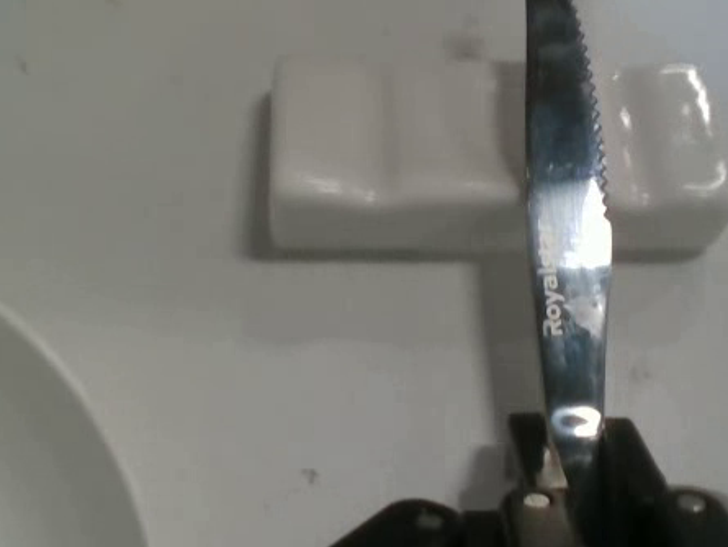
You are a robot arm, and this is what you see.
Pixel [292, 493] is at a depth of 0.204m.
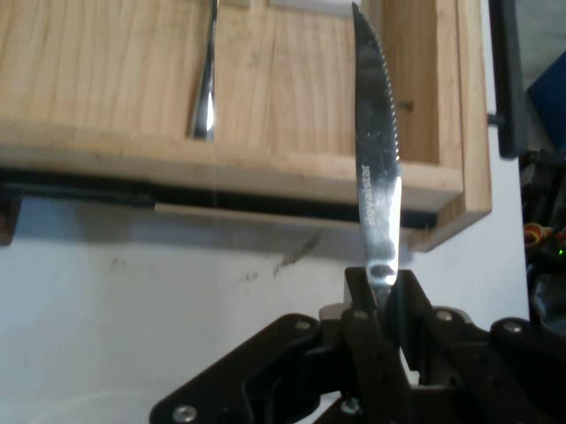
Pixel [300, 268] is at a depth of 0.407m.
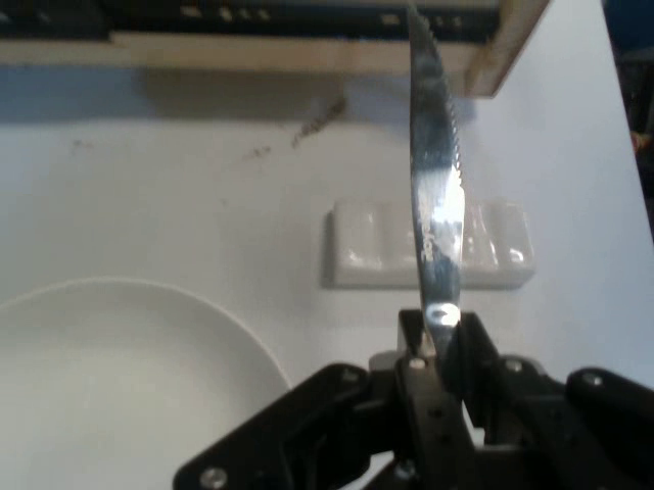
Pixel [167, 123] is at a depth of 0.348m.
